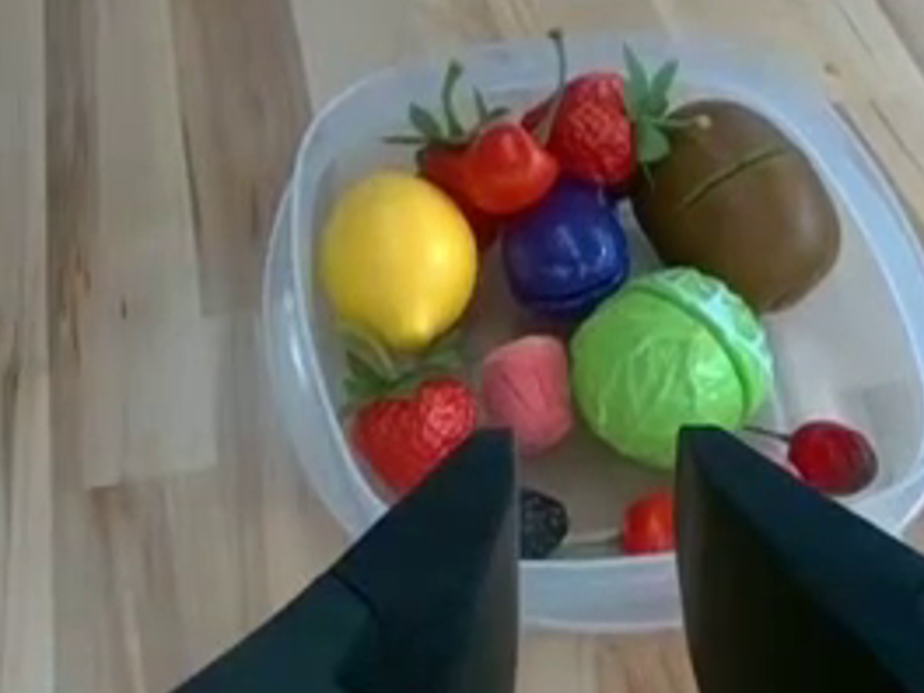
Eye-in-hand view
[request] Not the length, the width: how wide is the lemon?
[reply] 4.4 cm
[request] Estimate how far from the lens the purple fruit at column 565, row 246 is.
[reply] 31.3 cm
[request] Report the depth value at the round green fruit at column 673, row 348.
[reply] 28.9 cm
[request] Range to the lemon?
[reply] 30.4 cm
